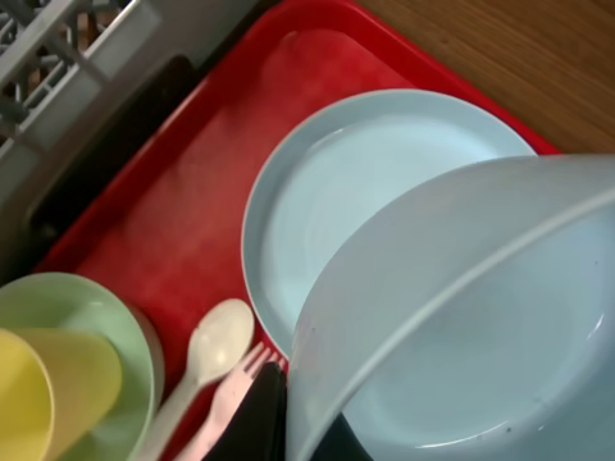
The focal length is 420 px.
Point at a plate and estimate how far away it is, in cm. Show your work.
Pixel: (392, 136)
Edges: (246, 278), (464, 101)
Size in the image = sqrt((464 - 246)**2 + (278 - 101)**2) = 281 px
Real size ~ 16.7 cm
Depth = focal length * real size / size in the image = 420 * 16.7 / 281 = 25.0 cm
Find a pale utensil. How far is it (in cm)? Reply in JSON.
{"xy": [222, 333], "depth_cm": 25.1}
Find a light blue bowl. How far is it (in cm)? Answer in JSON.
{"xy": [499, 343], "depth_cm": 13.1}
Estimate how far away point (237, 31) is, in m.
0.287
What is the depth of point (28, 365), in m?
0.202
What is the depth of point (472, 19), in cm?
27.5
